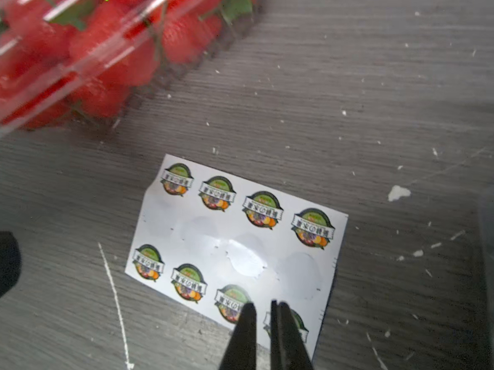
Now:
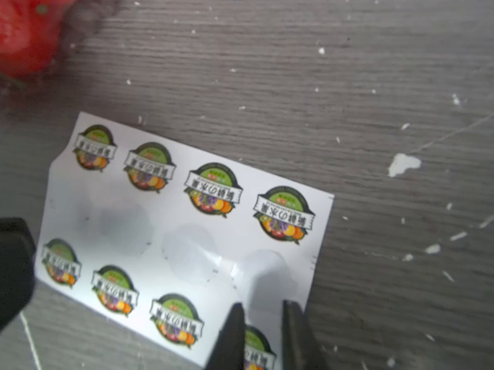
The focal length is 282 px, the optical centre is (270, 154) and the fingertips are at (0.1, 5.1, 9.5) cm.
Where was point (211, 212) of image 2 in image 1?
[261, 225]
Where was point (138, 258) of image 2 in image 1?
[208, 258]
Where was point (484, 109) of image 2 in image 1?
[453, 159]
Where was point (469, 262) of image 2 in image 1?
[443, 263]
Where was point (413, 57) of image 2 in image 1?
[406, 121]
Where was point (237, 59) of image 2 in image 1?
[285, 113]
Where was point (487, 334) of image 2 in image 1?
[456, 316]
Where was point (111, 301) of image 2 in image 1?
[185, 291]
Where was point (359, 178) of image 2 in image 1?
[367, 201]
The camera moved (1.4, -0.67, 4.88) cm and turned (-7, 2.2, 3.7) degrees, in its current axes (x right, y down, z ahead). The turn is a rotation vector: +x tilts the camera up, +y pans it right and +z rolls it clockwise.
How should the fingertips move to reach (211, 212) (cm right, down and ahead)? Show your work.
Same point in image 1: (261, 225)
Lens distortion: small
With the camera's turn undone = (261, 225) rotated by (7, -2.2, -3.7) degrees = (254, 190)
Parallax in x = 254 - 211 = 43 px
Pixels from centre = 254 - 270 = -16 px
Depth = (focal length * move right - pixels from centre * move ahead) / parallax = (282 * 1.4 - (-16) * 4.88) / 43 = (394.8 - (-78.08)) / 43 = 472.88 / 43 = 11.0 cm
Right of the camera ~ -2.3 cm
Down from the camera ~ 2.1 cm
Offset = (right, down, depth) - fingertips = (-2.3, 2.1, 11.0) - (0.1, 5.1, 9.5) = (-2.4, -3.0, 1.5) cm
Would the fingertips close on that exact spot? no
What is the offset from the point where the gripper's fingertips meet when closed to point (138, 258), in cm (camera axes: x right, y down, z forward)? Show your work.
Same point in image 1: (208, 258)
Lens distortion: small
With the camera's turn undone = (208, 258) rotated by (7, -2.2, -3.7) degrees = (205, 225)
Parallax in x = 205 - 138 = 67 px
Pixels from centre = 205 - 270 = -65 px
Depth = (focal length * move right - pixels from centre * move ahead) / parallax = (282 * 1.4 - (-65) * 4.88) / 67 = (394.8 - (-317.2)) / 67 = 712 / 67 = 10.6 cm
Right of the camera ~ -4.9 cm
Down from the camera ~ 3.6 cm
Offset = (right, down, depth) - fingertips = (-4.9, 3.6, 10.6) - (0.1, 5.1, 9.5) = (-5.0, -1.5, 1.1) cm
Would the fingertips close on that exact spot? no
